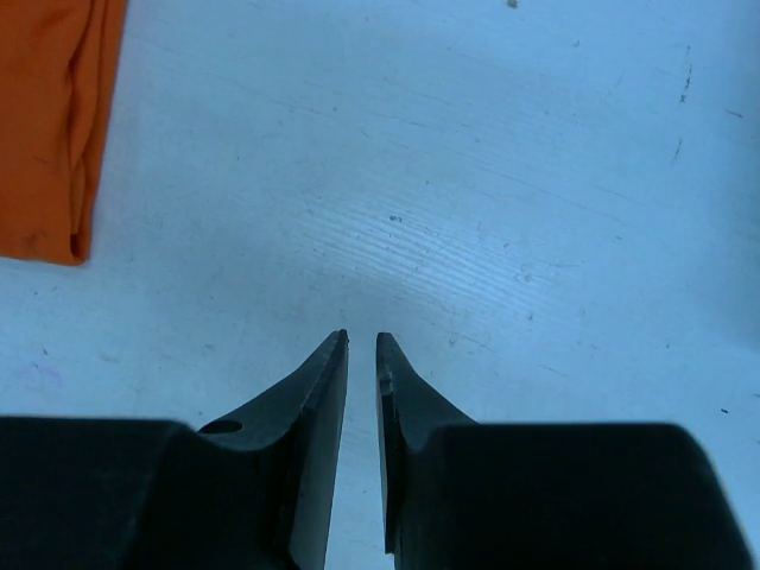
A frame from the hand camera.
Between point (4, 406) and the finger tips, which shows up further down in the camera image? In the camera image, point (4, 406) appears further down.
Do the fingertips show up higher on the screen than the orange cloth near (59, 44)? No.
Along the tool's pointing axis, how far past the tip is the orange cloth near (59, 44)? It's 18.4 cm.
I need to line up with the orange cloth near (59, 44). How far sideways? Approximately 17.2 cm left.
